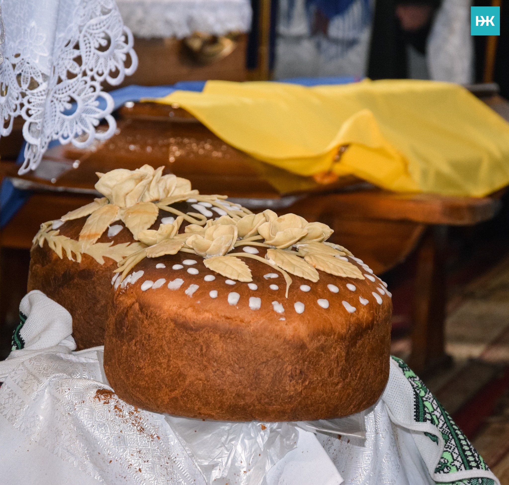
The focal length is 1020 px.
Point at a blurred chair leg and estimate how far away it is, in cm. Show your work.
Position in the image: (430, 303)
Edges: (424, 374), (433, 225)
Apparent size = √((433 - 424)² + (374 - 225)²) = 149 px
Actual size ≈ 34.9 cm
Distance from the camera = focal length × actual size / apparent size = 1020 × 34.9 / 149 = 238.9 cm
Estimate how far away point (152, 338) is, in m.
0.948
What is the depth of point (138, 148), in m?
1.750
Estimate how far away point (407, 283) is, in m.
3.445
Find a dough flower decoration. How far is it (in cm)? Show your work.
Position in the image: (252, 230)
Edges: (140, 238), (352, 254)
Apparent size = √((352 - 140)² + (254 - 238)²) = 213 px
Actual size ≈ 20.7 cm
Distance from the camera = focal length × actual size / apparent size = 1020 × 20.7 / 213 = 99.1 cm
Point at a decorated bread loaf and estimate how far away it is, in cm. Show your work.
Position in the image: (247, 321)
Edges: (110, 309), (389, 332)
Apparent size = √((389 - 110)² + (332 - 309)²) = 280 px
Actual size ≈ 26.1 cm
Distance from the camera = focal length × actual size / apparent size = 1020 × 26.1 / 280 = 95.1 cm
